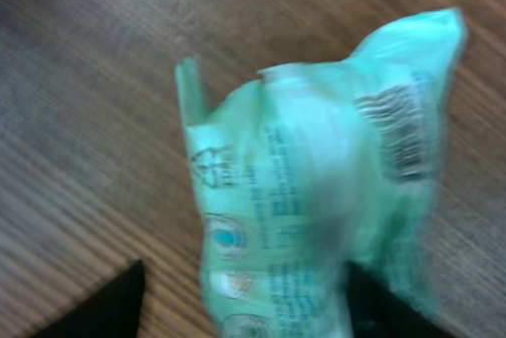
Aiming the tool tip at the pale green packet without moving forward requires 2 centimetres to the right and 4 centimetres up.
